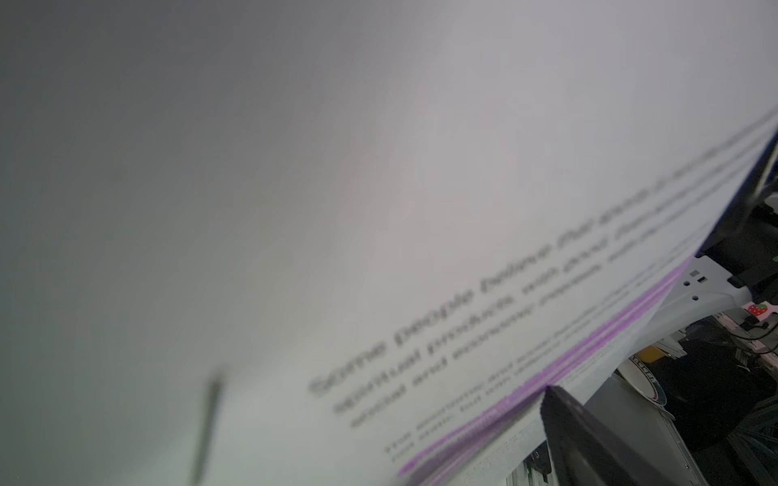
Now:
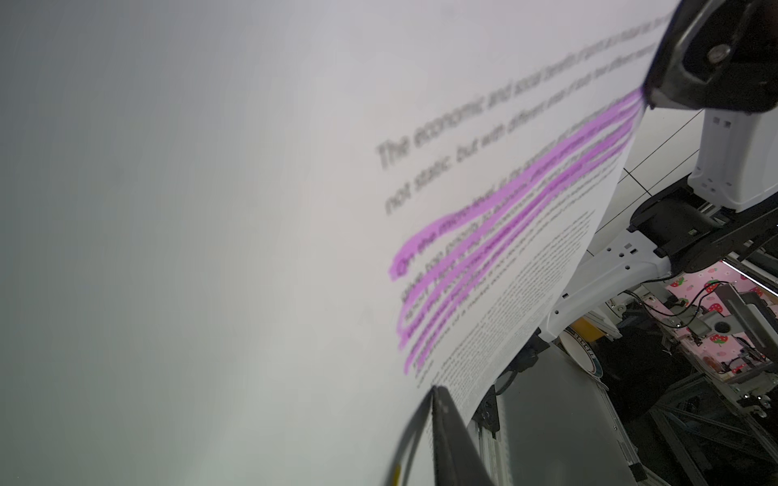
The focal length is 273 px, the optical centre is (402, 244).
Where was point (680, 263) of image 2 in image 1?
[764, 294]
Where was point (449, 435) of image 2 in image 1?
on the gripper
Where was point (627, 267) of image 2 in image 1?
[695, 298]
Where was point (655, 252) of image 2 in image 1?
[730, 281]
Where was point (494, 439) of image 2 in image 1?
[545, 481]
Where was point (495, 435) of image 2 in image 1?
[546, 477]
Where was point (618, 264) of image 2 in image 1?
[683, 294]
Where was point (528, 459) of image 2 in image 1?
out of view
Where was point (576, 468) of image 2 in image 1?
out of view
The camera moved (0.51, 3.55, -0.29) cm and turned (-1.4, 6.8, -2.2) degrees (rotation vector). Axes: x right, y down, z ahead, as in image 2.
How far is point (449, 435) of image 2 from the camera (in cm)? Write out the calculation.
Same point in image 1: it moves with the camera, so can't triangulate
Estimated depth ≈ 7.1 cm
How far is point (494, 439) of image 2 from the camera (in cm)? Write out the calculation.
Same point in image 1: (545, 481)
Lens distortion: small, but non-square pixels can throw off triangulation
Estimated depth ≈ 43.5 cm
